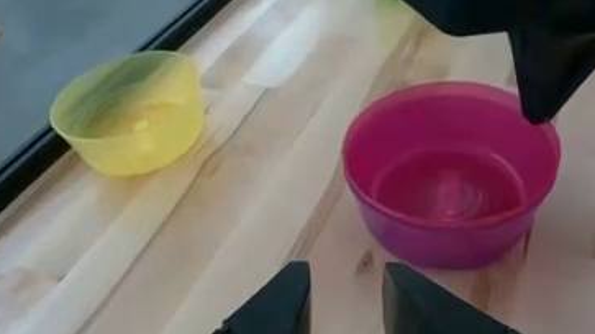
The range from the camera to point column 276, row 169 is 39.7 cm.
The range from the camera to point column 49, row 58 is 280.0 cm.
The range from the camera to point column 510, row 89 is 42.6 cm.
The range from the camera to point column 59, row 324 is 32.2 cm.
The range from the camera to point column 33, row 28 is 311.1 cm.
The range from the camera to point column 530, row 243 is 31.2 cm.
